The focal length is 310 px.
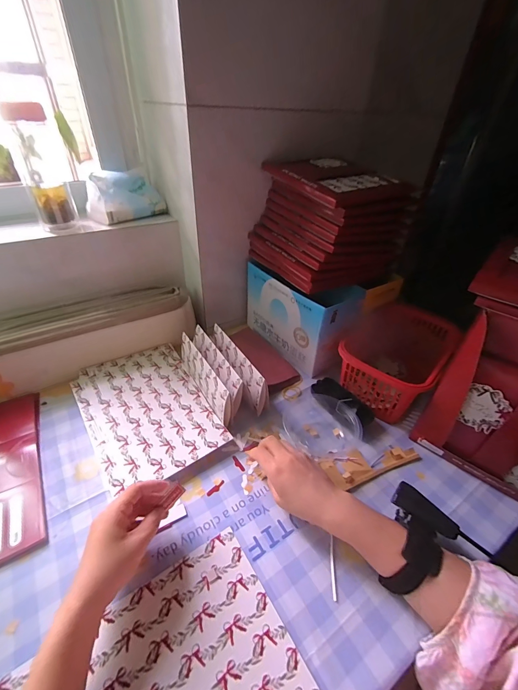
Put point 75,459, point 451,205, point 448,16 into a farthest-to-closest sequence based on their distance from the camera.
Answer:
point 451,205 → point 448,16 → point 75,459

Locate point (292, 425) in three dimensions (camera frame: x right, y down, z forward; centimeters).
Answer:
(5.5, 13.4, 51.0)

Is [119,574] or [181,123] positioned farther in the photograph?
[181,123]

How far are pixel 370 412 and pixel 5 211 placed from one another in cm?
106.4

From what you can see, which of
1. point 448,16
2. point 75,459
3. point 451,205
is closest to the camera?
point 75,459

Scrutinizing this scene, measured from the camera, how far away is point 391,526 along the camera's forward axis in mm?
337

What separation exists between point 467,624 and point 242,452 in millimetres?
300

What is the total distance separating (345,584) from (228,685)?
147 millimetres

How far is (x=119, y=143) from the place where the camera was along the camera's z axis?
2.005 ft

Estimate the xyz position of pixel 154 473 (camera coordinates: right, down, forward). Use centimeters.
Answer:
(-14.3, 17.5, 41.9)

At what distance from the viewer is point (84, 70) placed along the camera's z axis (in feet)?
1.729

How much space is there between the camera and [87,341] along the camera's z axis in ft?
1.967

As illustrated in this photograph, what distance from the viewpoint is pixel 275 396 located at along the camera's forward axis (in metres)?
0.551

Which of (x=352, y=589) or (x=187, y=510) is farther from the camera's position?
(x=187, y=510)

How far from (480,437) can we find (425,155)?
87.6 centimetres

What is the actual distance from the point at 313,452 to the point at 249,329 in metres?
0.334

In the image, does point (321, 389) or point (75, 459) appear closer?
point (75, 459)

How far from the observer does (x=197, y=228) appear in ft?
1.831

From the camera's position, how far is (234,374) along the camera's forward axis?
1.615ft

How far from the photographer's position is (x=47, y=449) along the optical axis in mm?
461

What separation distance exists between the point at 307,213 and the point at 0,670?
2.174 ft

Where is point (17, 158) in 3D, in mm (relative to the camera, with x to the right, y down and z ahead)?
(-391, -302, 496)

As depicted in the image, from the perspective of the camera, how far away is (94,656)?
292 millimetres
